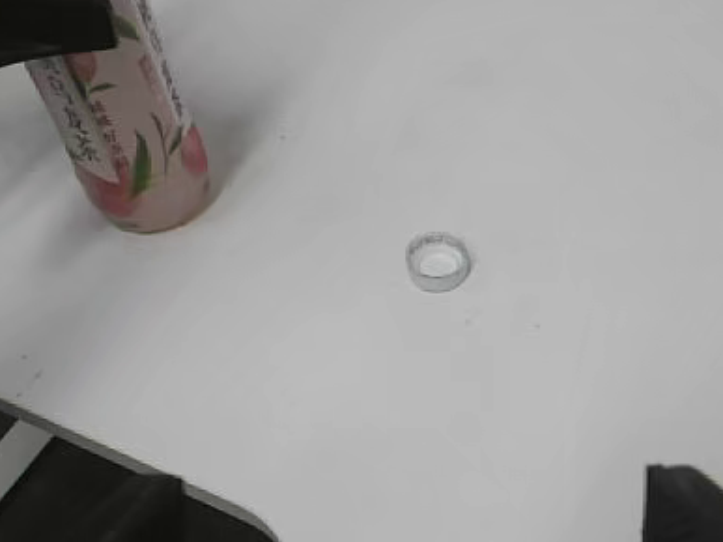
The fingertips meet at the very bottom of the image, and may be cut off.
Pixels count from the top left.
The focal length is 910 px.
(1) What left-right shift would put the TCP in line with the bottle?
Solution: left by 12.7 centimetres
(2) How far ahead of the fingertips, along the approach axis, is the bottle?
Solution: 30.5 centimetres
